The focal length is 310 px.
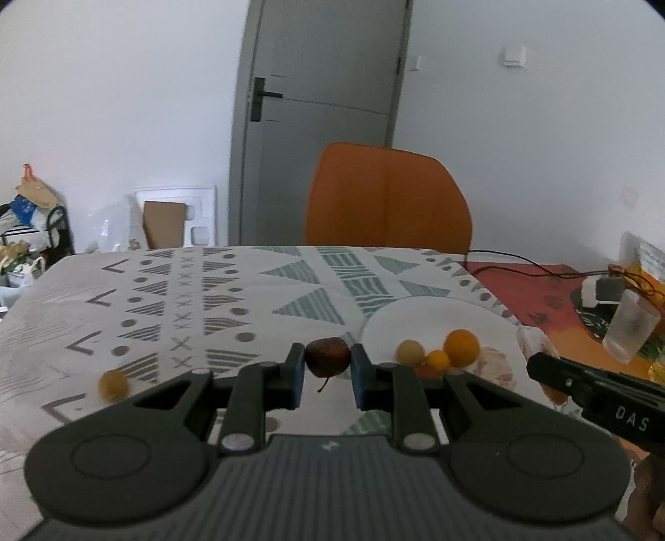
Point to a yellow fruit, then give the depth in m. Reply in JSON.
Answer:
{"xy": [112, 385], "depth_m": 0.193}

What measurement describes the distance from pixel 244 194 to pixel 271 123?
0.41 metres

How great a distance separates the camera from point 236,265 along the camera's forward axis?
41.8 cm

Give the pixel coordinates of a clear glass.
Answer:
[630,328]

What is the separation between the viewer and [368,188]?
0.75 metres

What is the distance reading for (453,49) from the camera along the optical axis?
1.05 meters

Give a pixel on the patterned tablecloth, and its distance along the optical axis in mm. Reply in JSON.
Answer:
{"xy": [208, 299], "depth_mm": 338}

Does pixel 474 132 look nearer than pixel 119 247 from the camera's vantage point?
Yes

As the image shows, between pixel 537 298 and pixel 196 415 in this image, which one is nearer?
pixel 196 415

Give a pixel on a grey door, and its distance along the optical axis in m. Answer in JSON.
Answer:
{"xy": [320, 104], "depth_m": 1.452}

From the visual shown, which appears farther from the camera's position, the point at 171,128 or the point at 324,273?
the point at 171,128

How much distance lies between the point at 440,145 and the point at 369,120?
1.637 feet

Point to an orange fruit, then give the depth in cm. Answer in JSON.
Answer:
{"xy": [461, 348], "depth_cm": 27.9}

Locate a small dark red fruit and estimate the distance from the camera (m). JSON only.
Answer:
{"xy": [328, 356], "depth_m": 0.135}

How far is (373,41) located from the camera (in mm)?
1329

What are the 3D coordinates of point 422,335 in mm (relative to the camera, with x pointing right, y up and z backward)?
(98, -60, -314)

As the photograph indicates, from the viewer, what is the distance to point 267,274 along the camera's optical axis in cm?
40.9

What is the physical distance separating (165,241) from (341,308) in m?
1.47

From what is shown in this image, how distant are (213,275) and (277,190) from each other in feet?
4.36

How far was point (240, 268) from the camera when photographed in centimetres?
41.3

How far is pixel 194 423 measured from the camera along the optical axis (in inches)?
2.75

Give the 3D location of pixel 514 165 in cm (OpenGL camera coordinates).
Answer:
(64.2, 39.3, -88.5)

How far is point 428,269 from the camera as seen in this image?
19.35 inches
